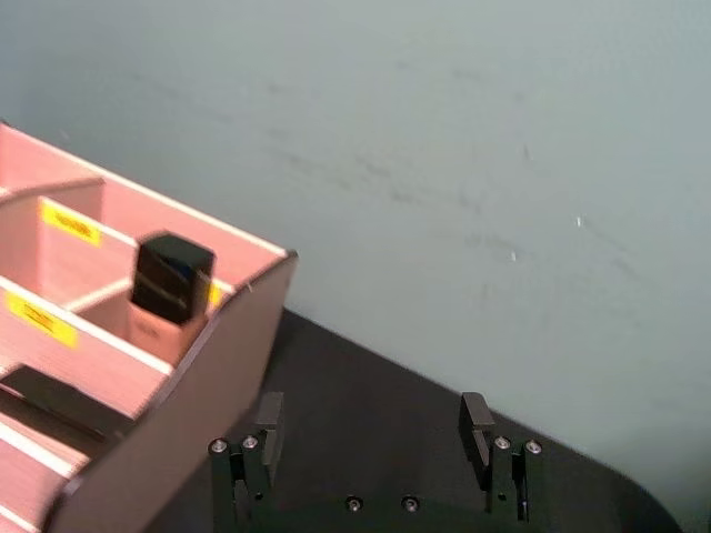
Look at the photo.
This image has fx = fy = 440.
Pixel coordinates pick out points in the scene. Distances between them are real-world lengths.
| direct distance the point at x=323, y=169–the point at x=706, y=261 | 13.6 inches. |
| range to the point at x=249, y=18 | 16.6 inches. |
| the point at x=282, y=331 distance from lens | 17.9 inches. |
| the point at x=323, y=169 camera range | 17.5 inches. |
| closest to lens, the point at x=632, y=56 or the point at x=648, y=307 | The point at x=632, y=56. |
